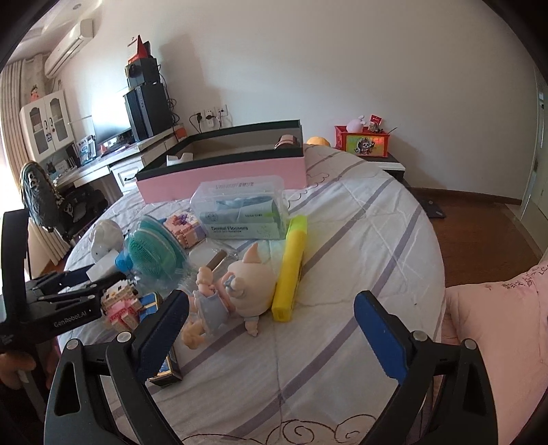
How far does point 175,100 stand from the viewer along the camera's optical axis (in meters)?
1.228

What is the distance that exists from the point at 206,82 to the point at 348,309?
1.586 m

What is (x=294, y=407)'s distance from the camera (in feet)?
0.297

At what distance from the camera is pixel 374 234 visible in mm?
193

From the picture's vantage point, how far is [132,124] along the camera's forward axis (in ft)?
3.351

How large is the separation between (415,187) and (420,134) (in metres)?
0.472

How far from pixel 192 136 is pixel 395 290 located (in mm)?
535

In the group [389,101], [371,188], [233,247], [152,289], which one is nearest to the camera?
[152,289]

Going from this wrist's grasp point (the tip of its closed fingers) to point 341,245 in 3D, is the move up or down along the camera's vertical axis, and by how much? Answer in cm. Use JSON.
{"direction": "up", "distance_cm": 2.7}

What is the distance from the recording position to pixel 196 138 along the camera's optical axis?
0.476m

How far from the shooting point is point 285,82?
1128 mm

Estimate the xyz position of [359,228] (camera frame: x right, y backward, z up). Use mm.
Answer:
(92, -203, 6)

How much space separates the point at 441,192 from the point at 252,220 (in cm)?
204.3

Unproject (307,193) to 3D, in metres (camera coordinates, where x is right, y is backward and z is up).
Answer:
(0.049, -0.271, 0.054)

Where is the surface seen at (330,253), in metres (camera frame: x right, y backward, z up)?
(0.054, -0.182, -0.017)

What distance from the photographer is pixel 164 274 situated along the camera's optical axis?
0.525ft

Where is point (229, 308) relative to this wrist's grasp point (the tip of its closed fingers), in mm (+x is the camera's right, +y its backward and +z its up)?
(-29, -6, -13)

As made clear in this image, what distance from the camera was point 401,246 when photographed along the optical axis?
0.173 meters

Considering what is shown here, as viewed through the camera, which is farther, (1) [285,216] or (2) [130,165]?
(2) [130,165]

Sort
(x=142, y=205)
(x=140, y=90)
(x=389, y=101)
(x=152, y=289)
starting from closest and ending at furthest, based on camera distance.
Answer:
(x=152, y=289) < (x=142, y=205) < (x=140, y=90) < (x=389, y=101)

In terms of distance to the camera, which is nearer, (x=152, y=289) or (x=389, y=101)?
(x=152, y=289)

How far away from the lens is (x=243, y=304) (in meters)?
0.128

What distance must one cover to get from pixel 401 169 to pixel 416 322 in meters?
1.225

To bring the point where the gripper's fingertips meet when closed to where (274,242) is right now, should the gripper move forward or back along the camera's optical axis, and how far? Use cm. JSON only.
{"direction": "forward", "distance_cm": 7.8}

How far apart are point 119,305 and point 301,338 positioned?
14.6 cm

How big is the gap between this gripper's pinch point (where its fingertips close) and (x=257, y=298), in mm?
10

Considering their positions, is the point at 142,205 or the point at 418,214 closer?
the point at 418,214
